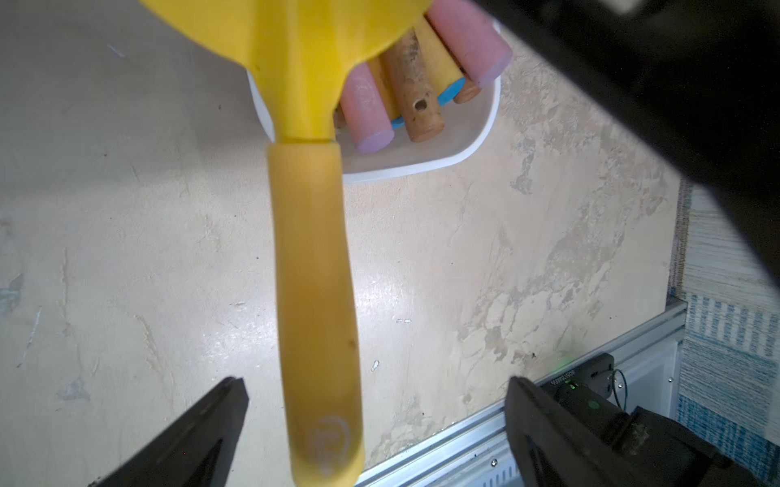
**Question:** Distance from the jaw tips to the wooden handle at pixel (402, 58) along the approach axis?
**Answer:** 11.2 centimetres or so.

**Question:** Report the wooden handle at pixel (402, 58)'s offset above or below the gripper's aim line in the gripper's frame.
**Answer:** You'd move 10.2 centimetres up.

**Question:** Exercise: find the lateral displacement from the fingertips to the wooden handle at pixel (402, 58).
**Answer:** 1.4 centimetres right, approximately.

